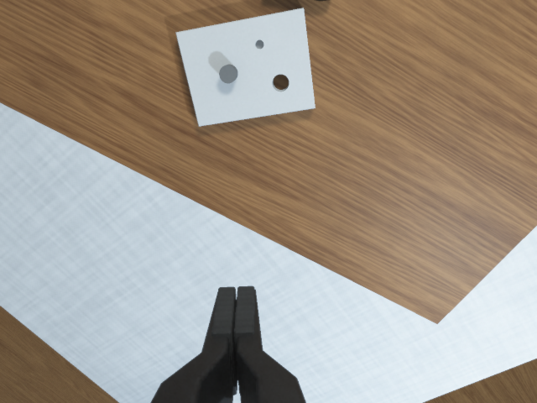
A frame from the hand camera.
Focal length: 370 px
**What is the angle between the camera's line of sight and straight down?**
About 25°.

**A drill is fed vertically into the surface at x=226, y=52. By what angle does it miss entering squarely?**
About 0°.

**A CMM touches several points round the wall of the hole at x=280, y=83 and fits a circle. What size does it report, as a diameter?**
About 0.4 inches.

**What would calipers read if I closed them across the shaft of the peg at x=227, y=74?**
About 0.4 inches.

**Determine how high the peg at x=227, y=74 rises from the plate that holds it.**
About 0.3 inches.

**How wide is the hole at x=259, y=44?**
About 0.2 inches.

